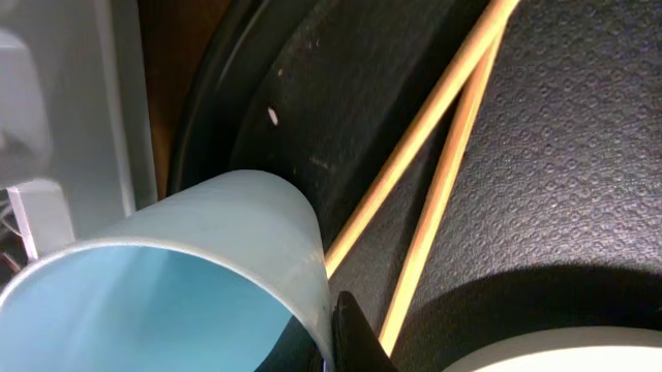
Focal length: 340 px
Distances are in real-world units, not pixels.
Q: So how far is the spot at pixel (x=502, y=52) from the spot at pixel (x=109, y=333)?
A: Around 5.8 in.
Q: From the camera, how far is the spot at pixel (x=166, y=216)?
A: Around 3.0 in.
Q: i need the depth for the spot at pixel (x=224, y=242)
A: Around 2.9 in.
